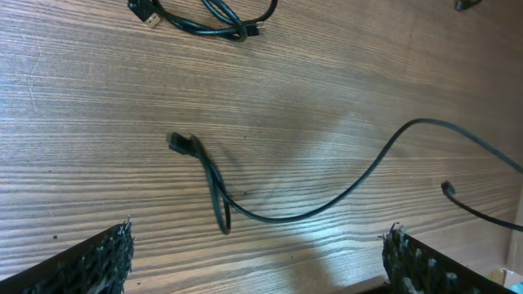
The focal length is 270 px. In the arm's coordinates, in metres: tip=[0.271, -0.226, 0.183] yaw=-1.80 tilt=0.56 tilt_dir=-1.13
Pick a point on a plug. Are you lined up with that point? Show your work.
Plug: at (145, 13)
Going straight down, the gripper lands at: (176, 159)
Gap right in the image ≈ -0.026 m
Gap up in the image ≈ 0.132 m
Image right, in the arm's axes = (cos(yaw), sin(yaw)) = (cos(-1.80), sin(-1.80)) = (-0.227, -0.974)
Image up, in the arm's axes = (-sin(yaw), cos(yaw)) = (0.974, -0.227)
Move = gap right × image right + gap up × image up = -0.026 × (-0.227, -0.974) + 0.132 × (0.974, -0.227) = (0.134, -0.005) m
Target = tip + move = (0.271, -0.226) + (0.134, -0.005) = (0.405, -0.231) m
Distance to move = √(0.134² + (-0.005)²) = 0.134 m
Lined up (within 0.02 m)? 0.134 ≥ 0.02, so no
